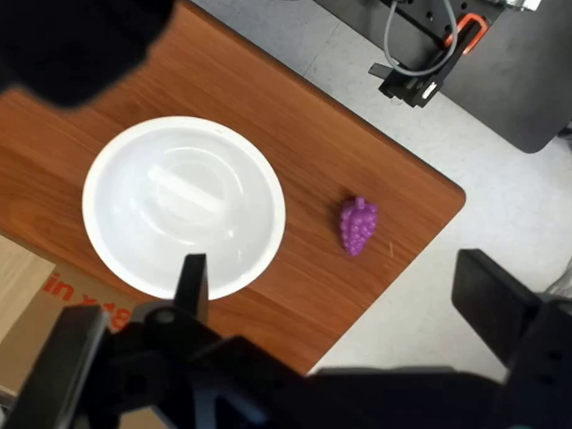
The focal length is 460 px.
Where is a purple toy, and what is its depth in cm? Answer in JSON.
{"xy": [360, 212], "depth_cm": 51.3}
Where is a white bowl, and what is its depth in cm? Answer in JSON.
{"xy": [183, 197], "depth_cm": 53.9}
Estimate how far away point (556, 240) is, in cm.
143.1
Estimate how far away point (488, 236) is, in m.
1.431
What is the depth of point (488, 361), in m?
1.630
